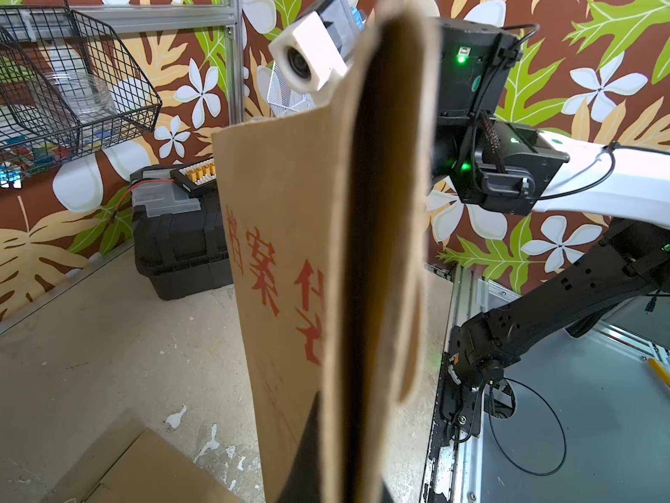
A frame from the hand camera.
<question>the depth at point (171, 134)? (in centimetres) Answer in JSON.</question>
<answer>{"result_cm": 66.6}</answer>
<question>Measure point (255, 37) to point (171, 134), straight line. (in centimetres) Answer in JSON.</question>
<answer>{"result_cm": 30.4}</answer>
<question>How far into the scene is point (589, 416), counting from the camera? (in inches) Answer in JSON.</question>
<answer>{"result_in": 22.1}</answer>
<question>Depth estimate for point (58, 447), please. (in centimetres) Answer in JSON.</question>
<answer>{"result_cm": 39.0}</answer>
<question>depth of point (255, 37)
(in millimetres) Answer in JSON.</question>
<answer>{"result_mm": 687}</answer>
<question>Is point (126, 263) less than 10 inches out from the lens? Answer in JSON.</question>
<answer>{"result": false}</answer>
